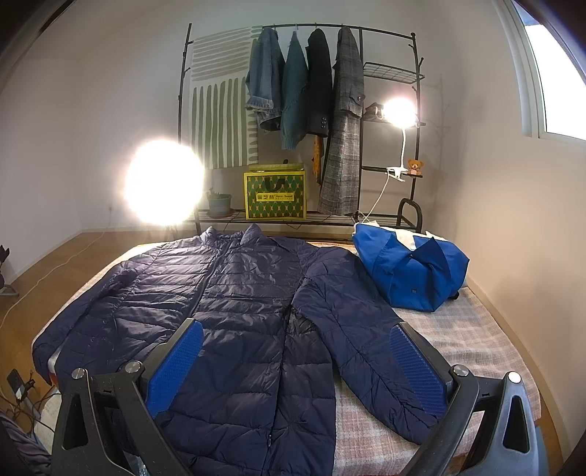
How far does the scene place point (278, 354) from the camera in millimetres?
310

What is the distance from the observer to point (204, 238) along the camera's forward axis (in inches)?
28.10

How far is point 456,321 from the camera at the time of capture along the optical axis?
38.2 centimetres

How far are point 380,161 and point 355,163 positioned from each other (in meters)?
0.502

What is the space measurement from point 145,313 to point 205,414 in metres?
0.260

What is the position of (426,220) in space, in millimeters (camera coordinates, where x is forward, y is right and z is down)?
(1612, 1085, -266)

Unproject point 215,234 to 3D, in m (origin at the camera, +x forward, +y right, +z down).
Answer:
(0.740, -0.268, -0.065)

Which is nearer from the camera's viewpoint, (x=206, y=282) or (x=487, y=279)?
(x=206, y=282)

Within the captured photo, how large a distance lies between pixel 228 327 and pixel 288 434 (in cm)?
20.5

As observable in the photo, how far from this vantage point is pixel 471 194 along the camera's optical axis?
1.038 m

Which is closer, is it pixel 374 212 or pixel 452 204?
pixel 452 204

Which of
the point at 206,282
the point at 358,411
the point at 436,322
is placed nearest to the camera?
the point at 358,411

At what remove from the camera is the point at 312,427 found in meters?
0.203

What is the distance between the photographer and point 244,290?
1.529 feet

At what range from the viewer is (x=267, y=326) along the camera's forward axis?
360 millimetres

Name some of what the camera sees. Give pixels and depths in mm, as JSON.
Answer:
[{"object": "plaid cover", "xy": [469, 337], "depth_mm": 333}, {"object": "yellow-green box", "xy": [275, 196], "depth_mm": 1194}, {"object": "clip lamp", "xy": [399, 110], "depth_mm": 791}, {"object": "bright blue garment", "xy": [410, 271], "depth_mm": 466}]

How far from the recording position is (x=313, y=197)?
1.385 metres

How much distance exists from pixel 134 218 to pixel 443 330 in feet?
8.149
